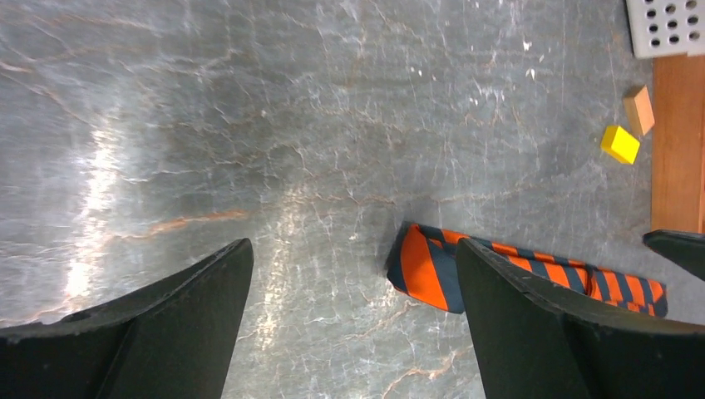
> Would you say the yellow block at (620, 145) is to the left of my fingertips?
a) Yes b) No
b
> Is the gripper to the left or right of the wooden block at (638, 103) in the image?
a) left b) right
a
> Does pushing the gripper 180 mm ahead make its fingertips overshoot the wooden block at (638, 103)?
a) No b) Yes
a
